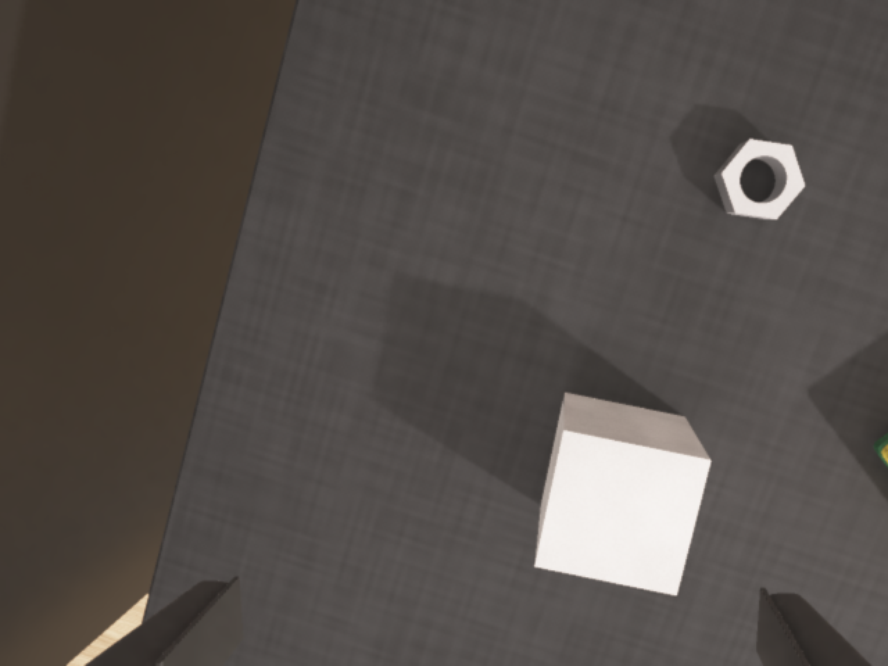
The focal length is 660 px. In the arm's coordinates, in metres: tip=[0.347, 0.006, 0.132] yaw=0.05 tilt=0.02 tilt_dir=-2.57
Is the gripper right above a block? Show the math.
Block: pixel (620, 494)
Where the gripper would land: (536, 403)
Gap right in the picture ≈ 0.030 m
Gap up in the picture ≈ -0.018 m
Picture right, in the arm's axes = (cos(yaw), sin(yaw)) = (cos(0.05), sin(0.05)) = (0.999, 0.050)
Picture up, in the arm's axes = (-sin(yaw), cos(yaw)) = (-0.050, 0.999)
Move = gap right · picture right + gap up · picture up = 0.030 · (0.999, 0.050) + (-0.018) · (-0.050, 0.999) = (0.031, -0.016) m
Goal = tip + move = (0.347, 0.006) + (0.031, -0.016) = (0.378, -0.010) m
Length of the move = √(0.031² + (-0.016)²) = 0.035 m
Lined up (within 0.02 m)? 0.035 ≥ 0.02, so no
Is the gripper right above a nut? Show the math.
Nut: pixel (781, 174)
Where the gripper would land: (536, 403)
Gap right in the picture ≈ 0.089 m
Gap up in the picture ≈ 0.089 m
Picture right, in the arm's axes = (cos(yaw), sin(yaw)) = (cos(0.05), sin(0.05)) = (0.999, 0.050)
Picture up, in the arm's axes = (-sin(yaw), cos(yaw)) = (-0.050, 0.999)
Move = gap right · picture right + gap up · picture up = 0.089 · (0.999, 0.050) + 0.089 · (-0.050, 0.999) = (0.084, 0.093) m
Goal = tip + move = (0.347, 0.006) + (0.084, 0.093) = (0.431, 0.099) m
Length of the move = √(0.084² + 0.093²) = 0.125 m
Lined up (within 0.02 m)? 0.125 ≥ 0.02, so no
